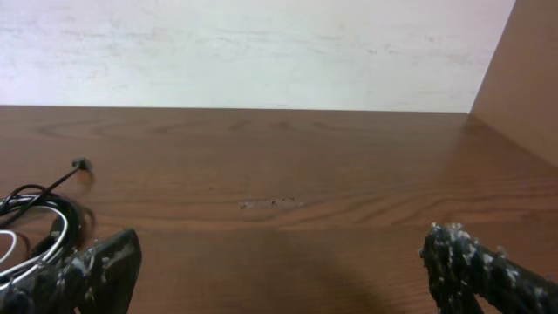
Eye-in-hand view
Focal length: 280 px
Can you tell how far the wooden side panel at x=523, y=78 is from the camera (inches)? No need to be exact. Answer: approx. 22 in
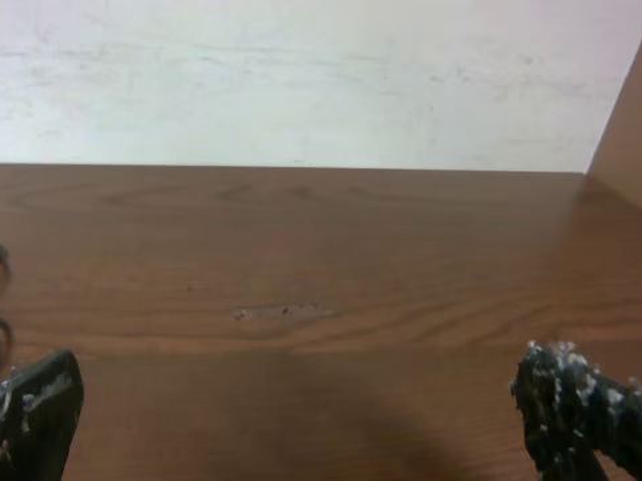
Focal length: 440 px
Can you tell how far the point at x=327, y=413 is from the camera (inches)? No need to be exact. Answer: approx. 11 in
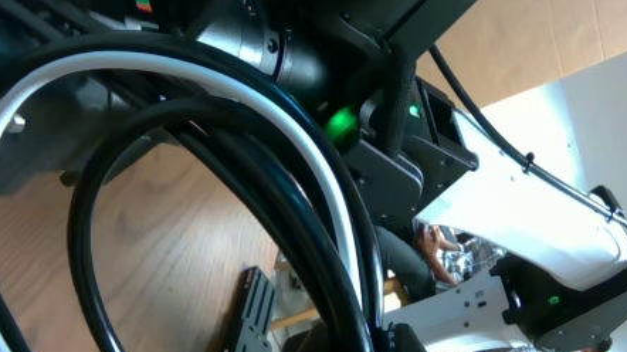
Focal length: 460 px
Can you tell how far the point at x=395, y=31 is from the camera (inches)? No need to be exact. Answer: approx. 8 in
